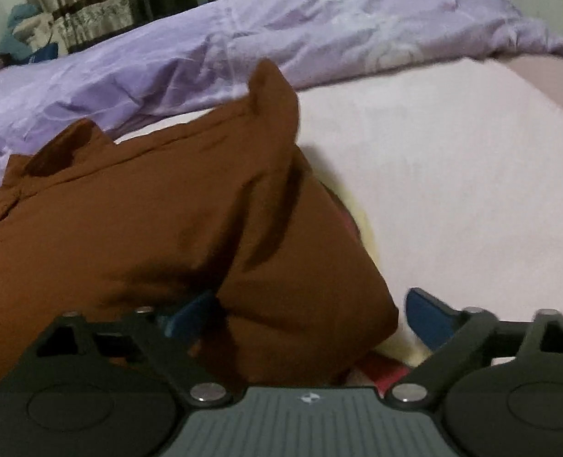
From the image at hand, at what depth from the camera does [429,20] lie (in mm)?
386

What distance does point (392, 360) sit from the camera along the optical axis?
5.79 inches

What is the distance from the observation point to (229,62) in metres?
0.385

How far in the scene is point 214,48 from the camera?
385 millimetres

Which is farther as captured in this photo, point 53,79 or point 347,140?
point 53,79

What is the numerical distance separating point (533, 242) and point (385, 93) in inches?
9.05

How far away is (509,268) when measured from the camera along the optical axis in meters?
0.164

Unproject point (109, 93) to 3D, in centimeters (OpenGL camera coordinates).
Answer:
(-24.8, 18.7, -41.9)

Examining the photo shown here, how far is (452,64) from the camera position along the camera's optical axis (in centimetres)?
35.8

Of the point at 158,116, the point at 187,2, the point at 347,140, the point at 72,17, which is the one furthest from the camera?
the point at 187,2

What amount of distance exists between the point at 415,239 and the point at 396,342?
0.071 metres

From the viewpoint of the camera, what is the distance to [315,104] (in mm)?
346

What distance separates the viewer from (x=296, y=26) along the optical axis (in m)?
0.445

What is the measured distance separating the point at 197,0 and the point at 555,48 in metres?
3.384

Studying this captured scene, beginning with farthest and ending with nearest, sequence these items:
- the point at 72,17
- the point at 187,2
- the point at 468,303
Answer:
the point at 187,2 > the point at 72,17 > the point at 468,303

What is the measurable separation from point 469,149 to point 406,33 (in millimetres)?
219

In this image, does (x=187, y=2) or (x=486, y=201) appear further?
(x=187, y=2)

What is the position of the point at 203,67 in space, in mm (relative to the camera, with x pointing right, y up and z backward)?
(-101, 200, -390)

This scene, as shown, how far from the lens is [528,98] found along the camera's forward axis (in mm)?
281

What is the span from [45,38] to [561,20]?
9.216 feet

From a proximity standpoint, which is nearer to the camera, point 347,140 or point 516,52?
point 347,140

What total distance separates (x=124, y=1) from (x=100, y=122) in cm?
204.9

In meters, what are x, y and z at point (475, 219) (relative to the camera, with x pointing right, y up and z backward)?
(0.124, 0.005, -0.196)
